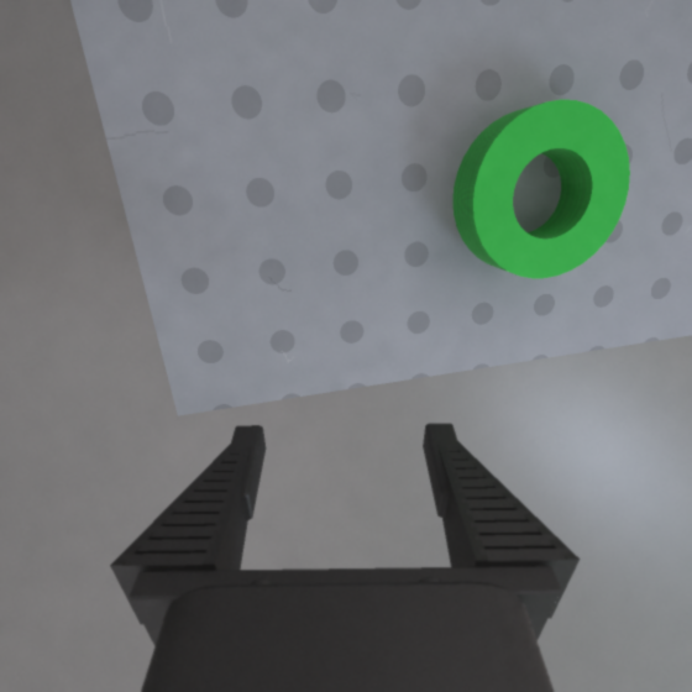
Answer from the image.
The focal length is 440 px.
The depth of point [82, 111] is 14.7 centimetres.
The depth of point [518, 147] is 15.6 centimetres.
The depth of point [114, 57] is 14.3 centimetres.
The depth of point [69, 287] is 16.5 centimetres.
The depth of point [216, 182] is 16.1 centimetres.
